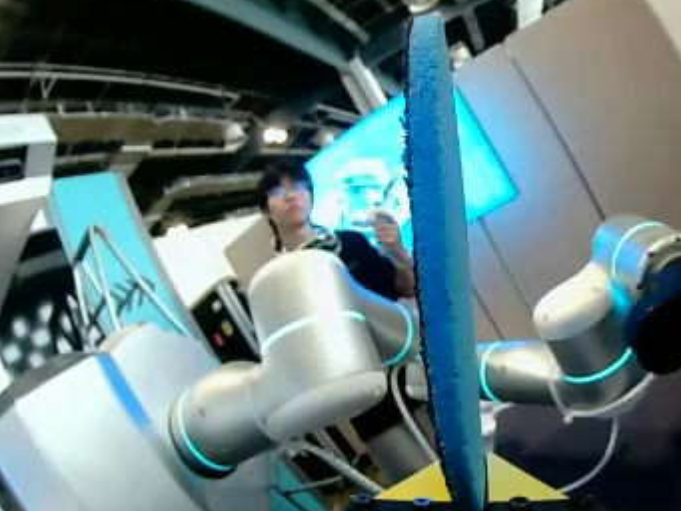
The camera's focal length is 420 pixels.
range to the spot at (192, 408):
49.6 centimeters.
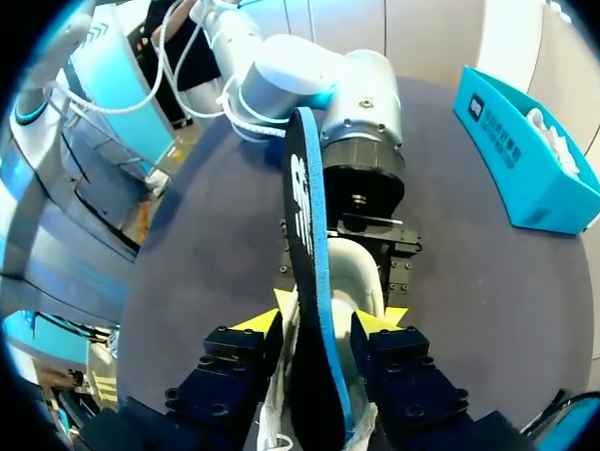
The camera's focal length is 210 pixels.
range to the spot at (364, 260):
11.9 centimeters.
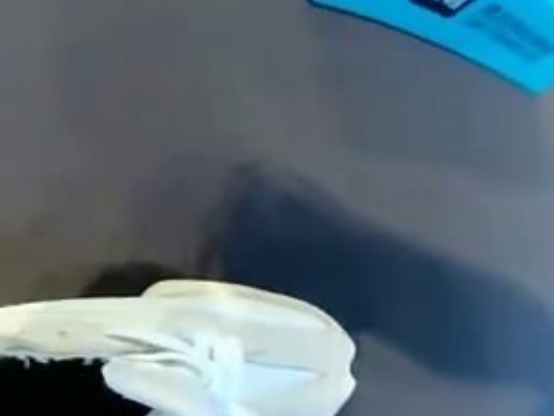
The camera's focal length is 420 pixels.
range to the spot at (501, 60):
42.2 centimeters.
